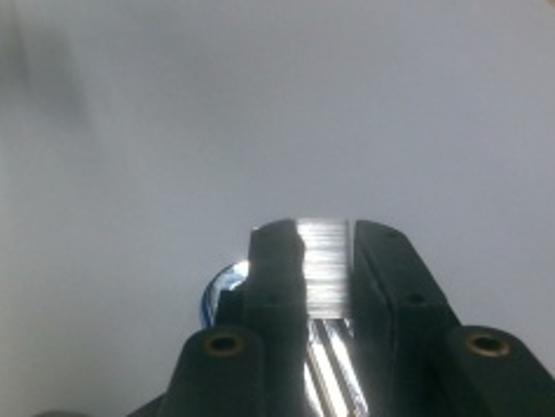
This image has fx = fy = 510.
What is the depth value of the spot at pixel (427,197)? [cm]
23.1 centimeters.
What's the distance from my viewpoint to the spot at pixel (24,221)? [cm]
22.3 centimeters.
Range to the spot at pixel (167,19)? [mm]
318 millimeters.
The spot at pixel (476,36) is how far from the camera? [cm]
30.7 centimeters.
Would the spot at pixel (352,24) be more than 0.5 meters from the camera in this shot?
No.
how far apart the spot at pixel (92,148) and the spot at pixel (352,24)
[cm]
17.1 centimeters.
